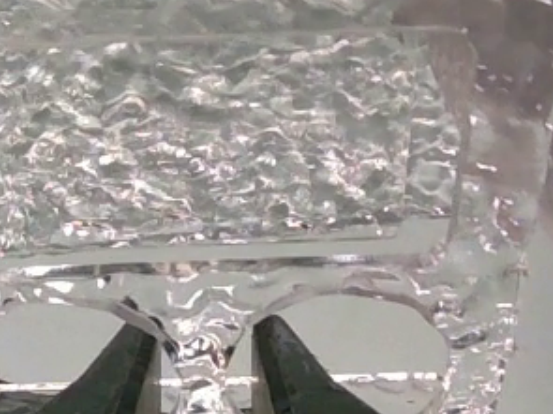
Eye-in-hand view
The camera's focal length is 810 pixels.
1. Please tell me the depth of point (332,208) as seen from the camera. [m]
It's about 0.112 m away.
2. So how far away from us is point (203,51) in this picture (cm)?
About 10.1 cm.
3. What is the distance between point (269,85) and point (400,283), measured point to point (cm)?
3.5 cm or so.
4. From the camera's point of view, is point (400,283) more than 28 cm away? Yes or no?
no
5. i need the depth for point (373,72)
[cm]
Estimated at 10.3 cm.
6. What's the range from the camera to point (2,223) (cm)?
The depth is 11.3 cm.
